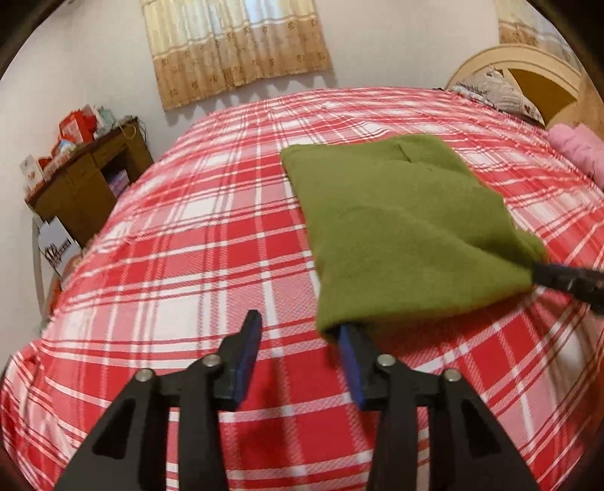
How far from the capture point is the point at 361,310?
0.365 ft

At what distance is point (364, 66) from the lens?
1488 mm

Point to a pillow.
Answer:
(495, 91)

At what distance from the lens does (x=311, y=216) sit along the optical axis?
0.188 meters

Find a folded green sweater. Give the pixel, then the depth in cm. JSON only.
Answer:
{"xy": [396, 227], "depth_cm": 13.4}

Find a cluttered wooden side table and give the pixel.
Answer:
[87,181]

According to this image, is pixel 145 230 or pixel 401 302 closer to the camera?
pixel 401 302

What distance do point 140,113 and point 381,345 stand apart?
7.992 feet

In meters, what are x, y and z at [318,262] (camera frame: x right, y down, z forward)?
(0.016, 0.004, 0.153)

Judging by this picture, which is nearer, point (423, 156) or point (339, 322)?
point (339, 322)

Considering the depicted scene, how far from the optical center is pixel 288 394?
125 mm

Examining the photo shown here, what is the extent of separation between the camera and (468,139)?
371mm

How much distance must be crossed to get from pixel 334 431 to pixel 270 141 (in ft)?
1.618

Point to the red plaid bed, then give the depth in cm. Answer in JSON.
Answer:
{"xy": [189, 246], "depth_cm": 23.4}

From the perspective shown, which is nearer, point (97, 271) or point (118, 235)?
point (97, 271)

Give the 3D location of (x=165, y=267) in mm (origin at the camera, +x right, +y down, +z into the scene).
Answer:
(-136, 11, 216)

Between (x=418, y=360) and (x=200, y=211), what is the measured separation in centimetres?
28.7

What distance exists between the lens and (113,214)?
0.389 m

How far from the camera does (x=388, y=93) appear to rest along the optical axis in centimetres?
83.9

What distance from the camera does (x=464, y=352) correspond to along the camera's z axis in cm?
11.7

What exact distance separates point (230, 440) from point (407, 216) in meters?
0.184
